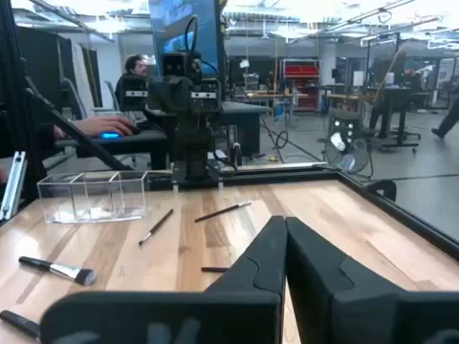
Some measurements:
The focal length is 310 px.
Which edge of the photo, right or left, is the thin dark handle located at column 18, row 321 nearer to?
Options: left | right
-> left
From the camera's view, to sweep the thin dark handle located at column 18, row 321 away from the gripper, do you sweep to the right?
Options: yes | no
-> no
